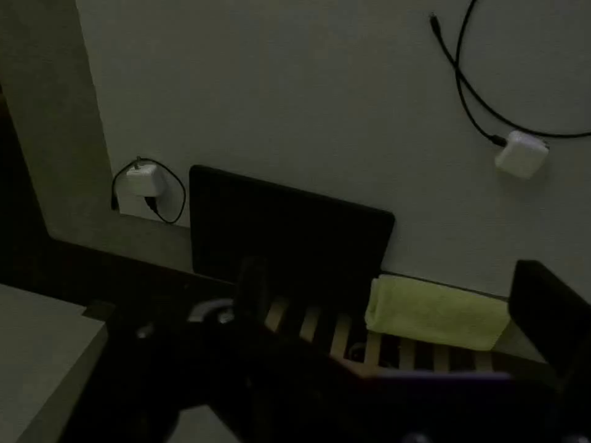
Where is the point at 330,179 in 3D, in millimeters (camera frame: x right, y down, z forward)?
(50, -60, 639)

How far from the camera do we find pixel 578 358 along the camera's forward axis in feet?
0.302

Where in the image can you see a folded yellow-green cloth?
(438, 311)

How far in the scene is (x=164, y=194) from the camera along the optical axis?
72.6 cm

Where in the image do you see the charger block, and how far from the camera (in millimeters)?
(521, 155), 512 millimeters

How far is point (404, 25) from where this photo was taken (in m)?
0.498

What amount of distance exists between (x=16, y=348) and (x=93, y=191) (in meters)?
0.665

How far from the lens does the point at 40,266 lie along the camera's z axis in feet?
5.078

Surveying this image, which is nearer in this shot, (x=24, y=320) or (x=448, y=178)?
(x=448, y=178)

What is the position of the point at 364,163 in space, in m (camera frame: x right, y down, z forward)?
(0.094, -0.078, 0.612)

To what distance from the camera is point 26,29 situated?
0.629m

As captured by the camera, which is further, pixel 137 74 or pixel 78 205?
pixel 78 205

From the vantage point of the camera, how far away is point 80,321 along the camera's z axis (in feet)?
4.171

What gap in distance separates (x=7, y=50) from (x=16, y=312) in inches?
34.88

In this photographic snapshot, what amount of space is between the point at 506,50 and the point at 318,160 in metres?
0.264

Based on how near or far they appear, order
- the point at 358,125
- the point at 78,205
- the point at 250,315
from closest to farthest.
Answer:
the point at 250,315
the point at 358,125
the point at 78,205

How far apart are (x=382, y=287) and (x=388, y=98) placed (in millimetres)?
279

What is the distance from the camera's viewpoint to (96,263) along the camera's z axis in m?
1.449

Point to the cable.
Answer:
(576, 135)

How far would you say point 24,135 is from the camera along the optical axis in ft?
2.457
